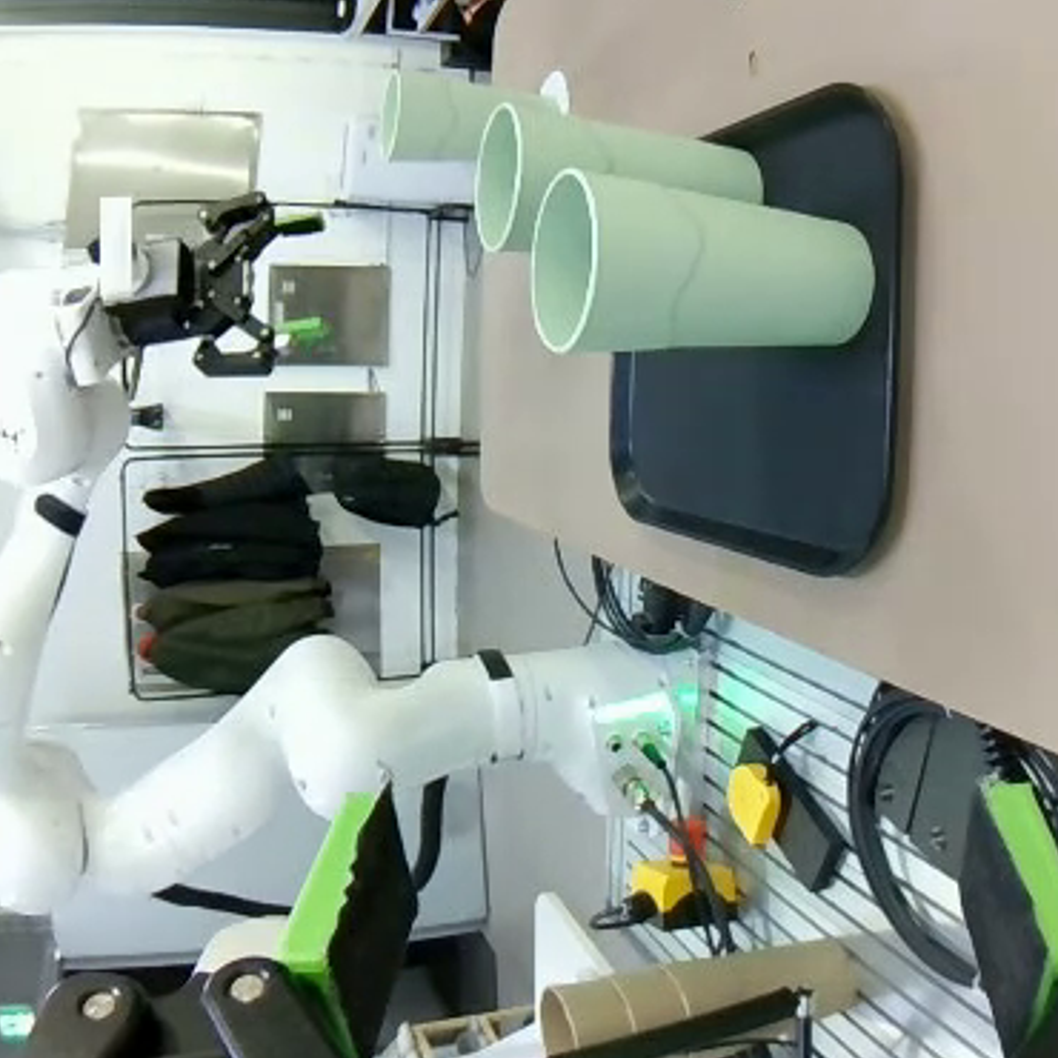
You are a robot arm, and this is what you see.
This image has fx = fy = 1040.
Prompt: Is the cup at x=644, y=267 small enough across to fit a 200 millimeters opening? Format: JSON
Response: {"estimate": true}

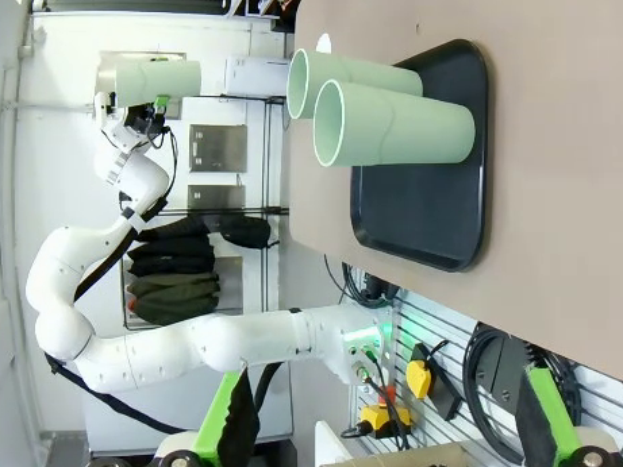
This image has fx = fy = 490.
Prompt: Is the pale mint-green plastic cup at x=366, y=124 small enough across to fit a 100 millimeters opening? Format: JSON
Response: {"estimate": true}

